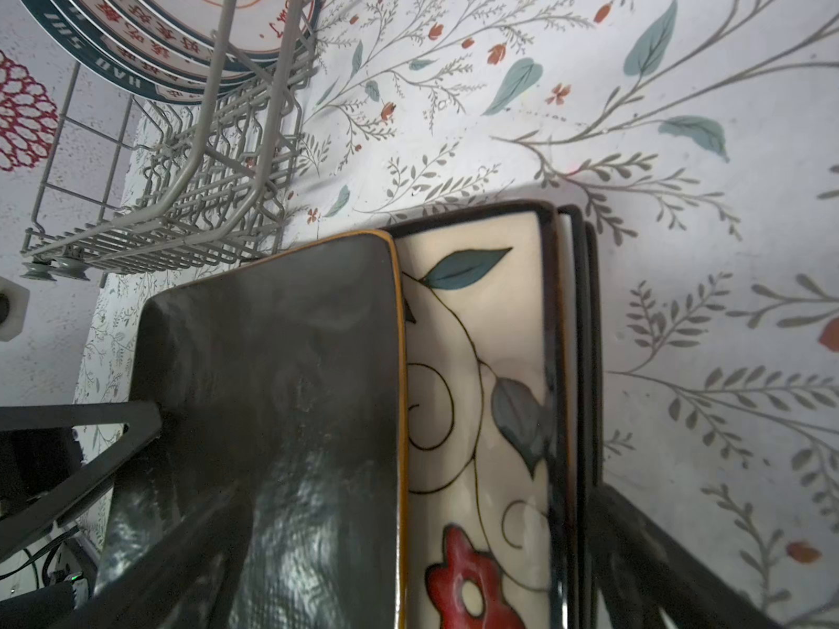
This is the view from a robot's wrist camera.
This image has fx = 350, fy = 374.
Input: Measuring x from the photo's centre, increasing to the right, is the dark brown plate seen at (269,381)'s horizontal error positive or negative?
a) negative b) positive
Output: a
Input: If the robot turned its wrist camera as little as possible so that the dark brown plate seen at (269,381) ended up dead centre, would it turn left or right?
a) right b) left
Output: b
